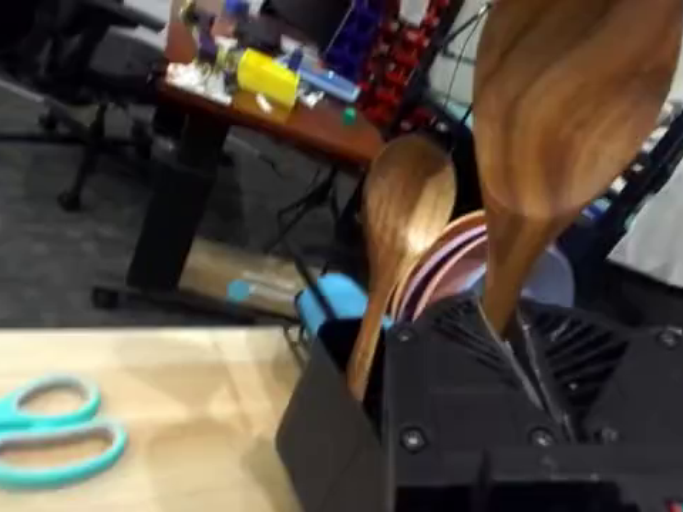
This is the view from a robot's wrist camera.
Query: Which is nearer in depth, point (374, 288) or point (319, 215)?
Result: point (374, 288)
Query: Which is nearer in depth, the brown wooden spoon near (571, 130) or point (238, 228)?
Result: the brown wooden spoon near (571, 130)
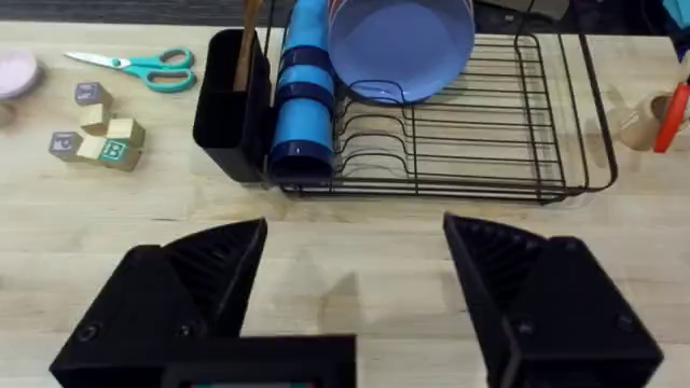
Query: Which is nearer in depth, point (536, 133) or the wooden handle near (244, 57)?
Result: the wooden handle near (244, 57)
